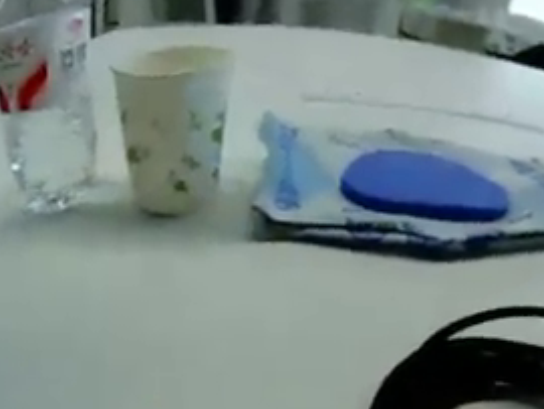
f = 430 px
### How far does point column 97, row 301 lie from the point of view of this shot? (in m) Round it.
Approx. 0.18 meters.

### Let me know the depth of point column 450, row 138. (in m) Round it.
Approx. 0.37 meters.

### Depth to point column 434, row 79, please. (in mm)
Approx. 586 millimeters.

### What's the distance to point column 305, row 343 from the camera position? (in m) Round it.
Approx. 0.16 meters.

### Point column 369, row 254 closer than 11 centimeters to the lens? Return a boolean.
False

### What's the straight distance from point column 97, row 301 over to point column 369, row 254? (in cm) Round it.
Approx. 13 centimeters.

